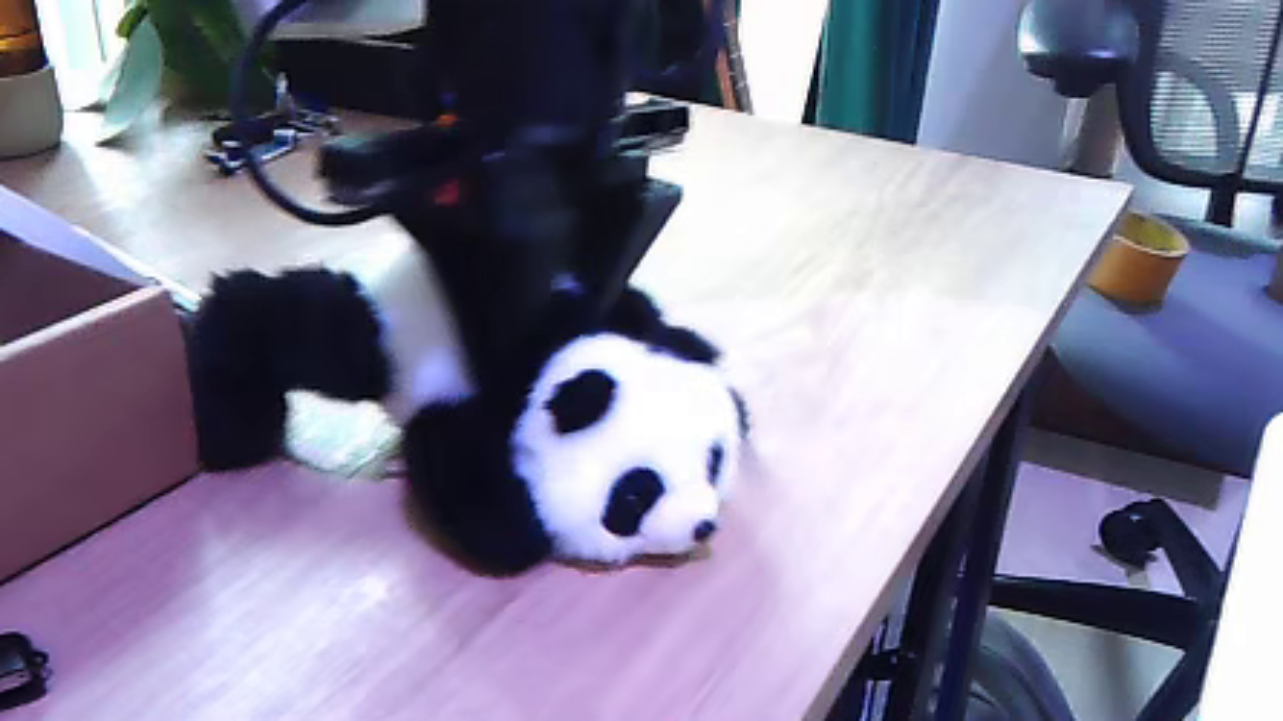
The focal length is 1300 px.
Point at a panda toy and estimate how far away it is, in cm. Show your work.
Position in the image: (589, 448)
Edges: (191, 369), (739, 461)
Size in the image = sqrt((739 - 191)^2 + (461 - 369)^2) = 556 px
Actual size ≈ 18.0 cm
Distance = focal length * actual size / size in the image = 1300 * 18.0 / 556 = 42.1 cm
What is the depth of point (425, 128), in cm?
37.1
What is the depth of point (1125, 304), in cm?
116.4
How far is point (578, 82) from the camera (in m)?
0.374
